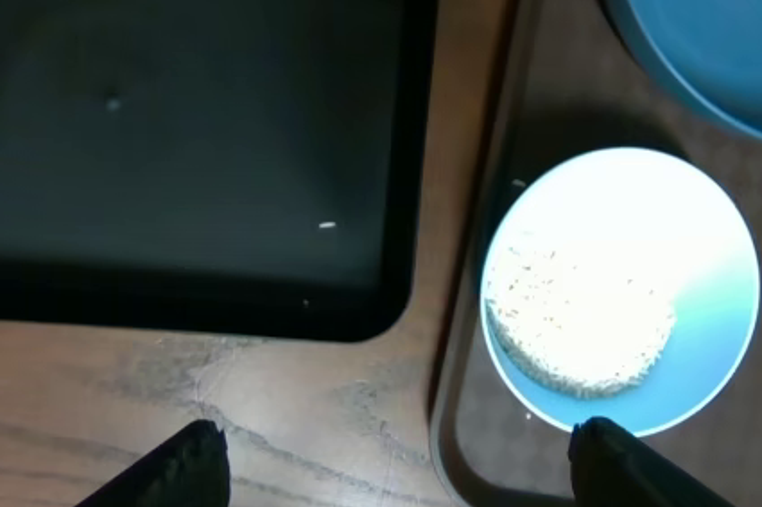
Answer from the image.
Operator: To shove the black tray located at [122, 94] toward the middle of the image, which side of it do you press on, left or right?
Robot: left
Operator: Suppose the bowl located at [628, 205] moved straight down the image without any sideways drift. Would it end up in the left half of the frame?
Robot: no
